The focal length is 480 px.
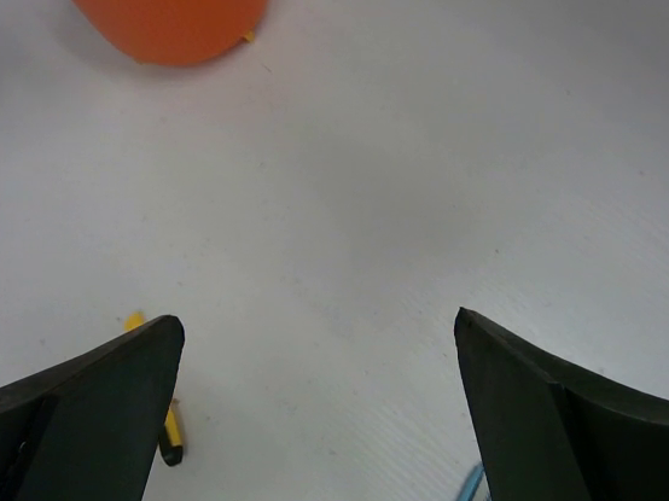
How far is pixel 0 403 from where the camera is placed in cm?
8.0

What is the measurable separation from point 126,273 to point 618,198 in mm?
342

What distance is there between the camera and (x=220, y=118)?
0.36m

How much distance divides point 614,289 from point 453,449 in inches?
5.71

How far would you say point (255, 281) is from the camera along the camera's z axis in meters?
0.33

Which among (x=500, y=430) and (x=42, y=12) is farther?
(x=42, y=12)

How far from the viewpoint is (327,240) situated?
32.8cm

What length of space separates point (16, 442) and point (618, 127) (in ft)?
1.24

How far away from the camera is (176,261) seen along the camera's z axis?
334 millimetres

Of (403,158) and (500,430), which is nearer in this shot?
(500,430)

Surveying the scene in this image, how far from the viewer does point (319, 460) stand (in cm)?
29.0

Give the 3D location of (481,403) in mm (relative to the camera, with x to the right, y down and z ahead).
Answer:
(39, 40, 124)

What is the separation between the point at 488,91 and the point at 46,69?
35.0cm

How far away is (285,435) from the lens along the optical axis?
0.972ft

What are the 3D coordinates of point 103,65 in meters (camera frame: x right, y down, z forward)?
(-0.186, -0.148, 0.384)

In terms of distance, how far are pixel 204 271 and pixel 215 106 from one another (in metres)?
0.13

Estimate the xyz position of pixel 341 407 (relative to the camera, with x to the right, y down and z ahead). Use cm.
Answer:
(0.4, 9.9, 29.8)

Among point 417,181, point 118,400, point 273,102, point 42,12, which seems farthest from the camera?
point 42,12

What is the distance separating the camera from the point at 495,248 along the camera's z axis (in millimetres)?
317

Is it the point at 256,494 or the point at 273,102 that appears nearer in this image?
the point at 256,494

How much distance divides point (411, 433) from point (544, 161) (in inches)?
8.05

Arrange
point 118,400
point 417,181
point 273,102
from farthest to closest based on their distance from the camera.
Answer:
point 273,102, point 417,181, point 118,400

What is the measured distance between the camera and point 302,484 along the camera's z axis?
0.943ft
